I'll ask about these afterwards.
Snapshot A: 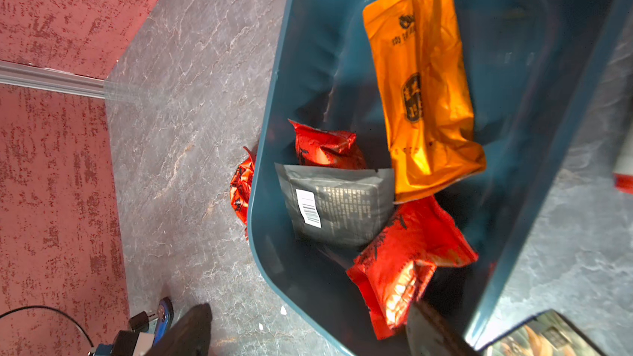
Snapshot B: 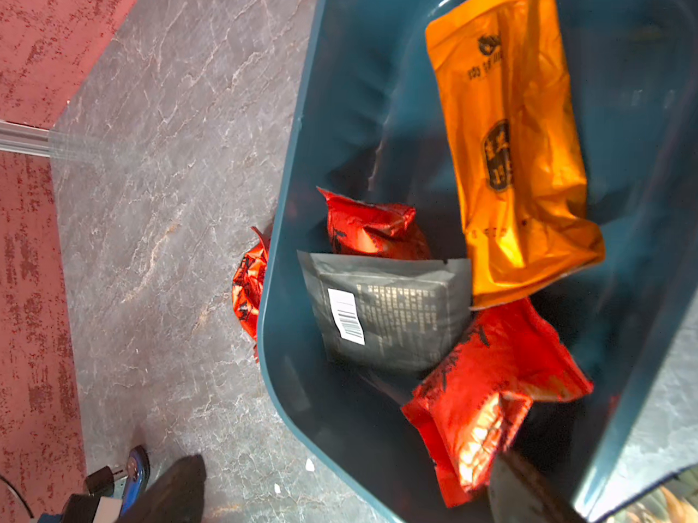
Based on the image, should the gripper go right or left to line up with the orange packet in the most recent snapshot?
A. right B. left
A
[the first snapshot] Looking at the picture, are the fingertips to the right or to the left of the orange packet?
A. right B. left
B
